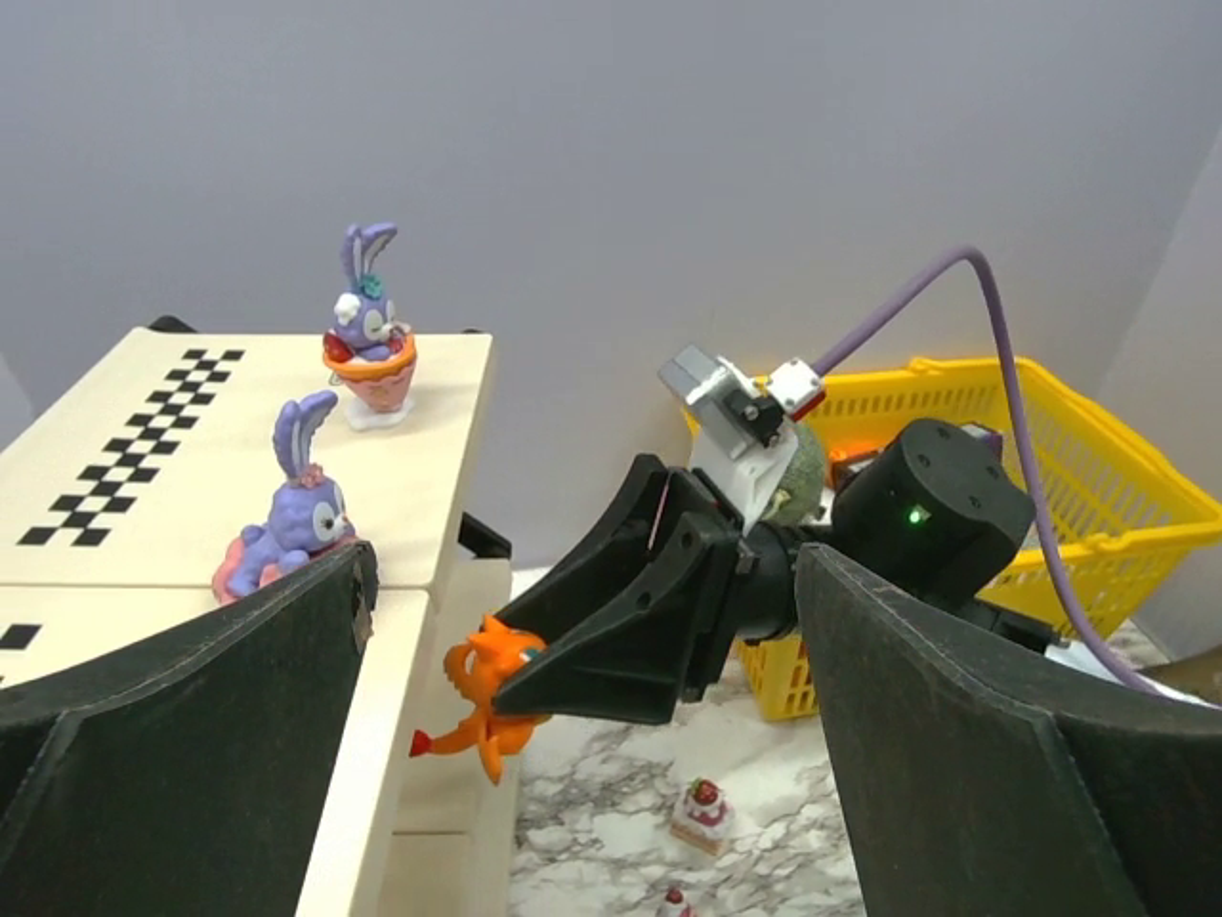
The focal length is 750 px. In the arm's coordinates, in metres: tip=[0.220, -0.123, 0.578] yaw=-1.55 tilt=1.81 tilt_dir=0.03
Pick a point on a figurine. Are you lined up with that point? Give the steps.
Figurine: at (487, 698)
Spot straight below the gripper: (577, 891)
Error right in the picture ~ -0.044 m
Error up in the picture ~ 0.100 m
Picture right, in the arm's axes = (cos(yaw), sin(yaw)) = (cos(-1.55), sin(-1.55)) = (0.021, -1.000)
Picture up, in the arm's axes = (-sin(yaw), cos(yaw)) = (1.000, 0.021)
Move = error right * picture right + error up * picture up = -0.044 * (0.021, -1.000) + 0.100 * (1.000, 0.021) = (0.099, 0.046) m
New position = tip + move = (0.220, -0.123) + (0.099, 0.046) = (0.319, -0.077) m
Length of the move = sqrt(0.099**2 + 0.046**2) = 0.109 m
Lined up (within 0.02 m)? 0.109 >= 0.02, so no
